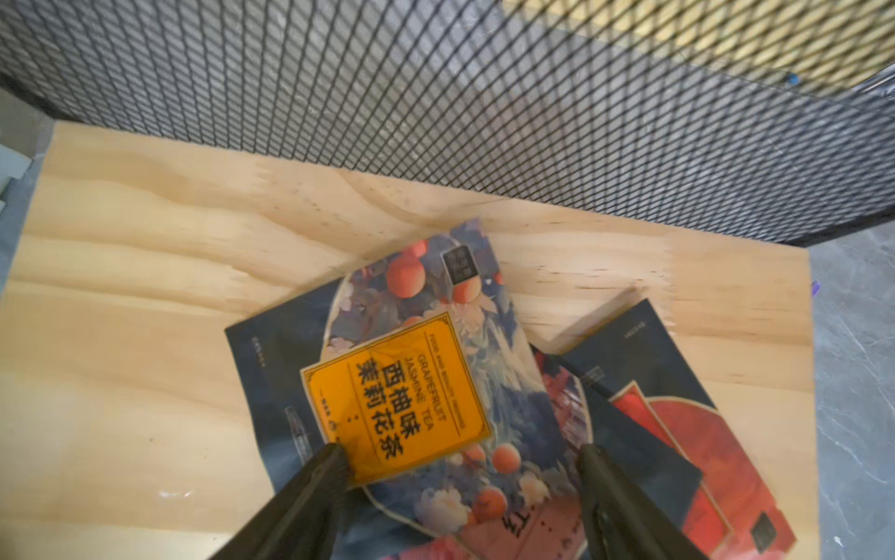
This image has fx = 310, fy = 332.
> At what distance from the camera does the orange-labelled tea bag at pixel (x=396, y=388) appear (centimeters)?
9.9
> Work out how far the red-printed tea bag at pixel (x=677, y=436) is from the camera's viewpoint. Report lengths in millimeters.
106
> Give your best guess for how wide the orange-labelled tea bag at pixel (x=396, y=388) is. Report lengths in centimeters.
8.9
